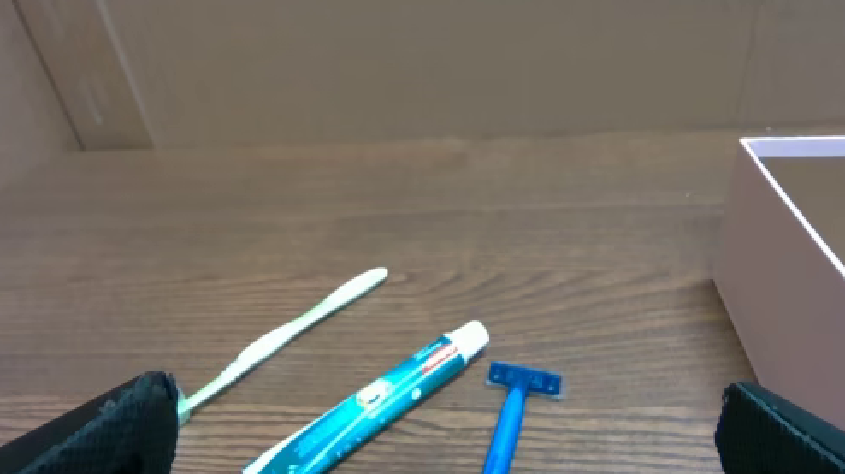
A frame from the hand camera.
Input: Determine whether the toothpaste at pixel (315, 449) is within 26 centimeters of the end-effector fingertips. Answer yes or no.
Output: yes
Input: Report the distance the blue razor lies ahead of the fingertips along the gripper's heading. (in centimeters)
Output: Only counting the approach direction, the blue razor is forward of the fingertip plane by 15.6 centimeters.
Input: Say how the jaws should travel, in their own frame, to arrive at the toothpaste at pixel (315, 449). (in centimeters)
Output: The TCP reaches the toothpaste at pixel (315, 449) after a tool-frame translation of 6.6 centimeters left, 15.5 centimeters down and 12.0 centimeters forward.
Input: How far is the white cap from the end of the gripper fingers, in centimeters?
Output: Distance from the claw tips to the white cap is estimated at 23.0 centimeters.
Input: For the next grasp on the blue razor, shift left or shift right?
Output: To center on the blue razor, the arm must translate right.
